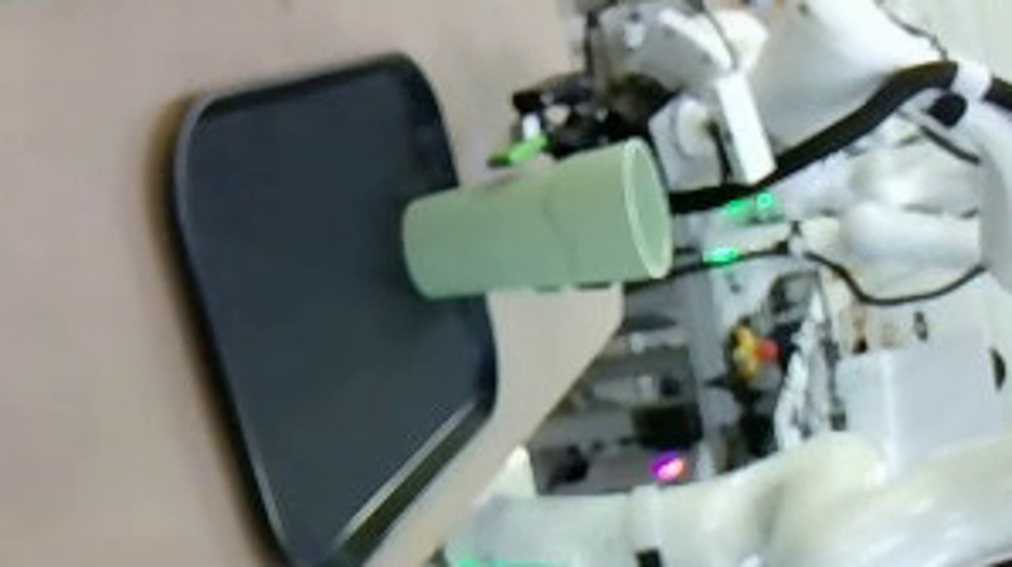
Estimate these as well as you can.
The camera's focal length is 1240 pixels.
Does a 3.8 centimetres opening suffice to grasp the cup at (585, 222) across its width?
no
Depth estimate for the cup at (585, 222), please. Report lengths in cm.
75 centimetres
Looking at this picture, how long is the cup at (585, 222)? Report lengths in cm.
17 centimetres
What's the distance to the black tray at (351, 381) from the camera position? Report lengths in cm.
71 centimetres
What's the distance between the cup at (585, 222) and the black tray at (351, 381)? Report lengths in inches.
7 inches
